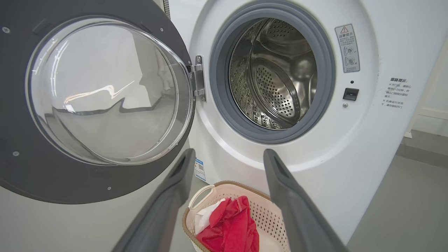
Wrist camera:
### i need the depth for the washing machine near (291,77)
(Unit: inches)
27 inches

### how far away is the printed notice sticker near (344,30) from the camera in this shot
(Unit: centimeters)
28 centimeters

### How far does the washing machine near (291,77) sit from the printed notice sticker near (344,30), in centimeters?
42 centimeters

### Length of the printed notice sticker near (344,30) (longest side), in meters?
0.08 meters

